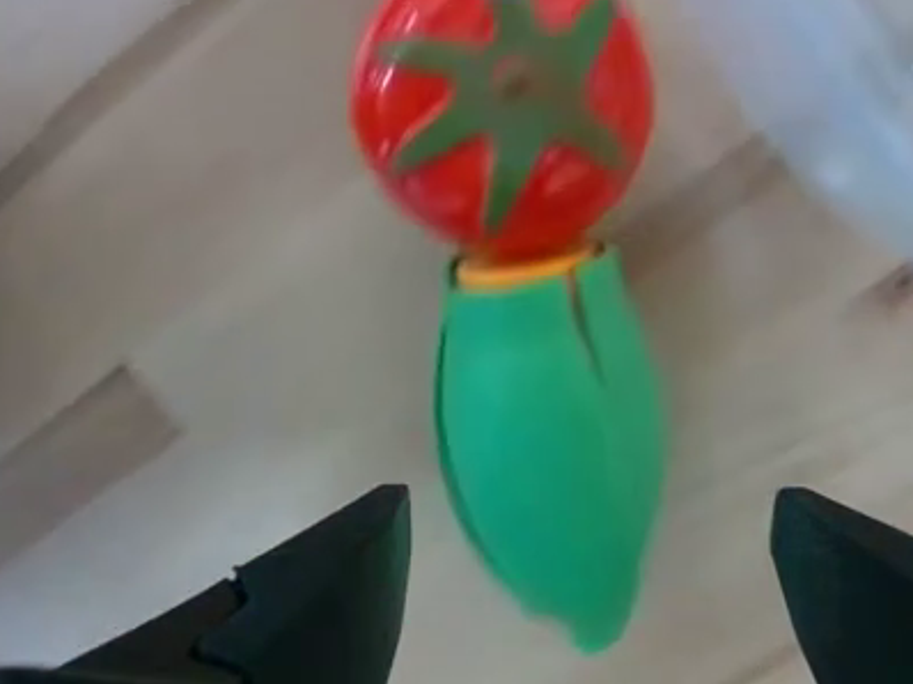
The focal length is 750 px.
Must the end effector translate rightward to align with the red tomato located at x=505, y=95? no
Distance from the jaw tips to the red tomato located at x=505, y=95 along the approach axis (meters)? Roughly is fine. approx. 0.03 m
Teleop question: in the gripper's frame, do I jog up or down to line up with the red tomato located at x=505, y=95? up
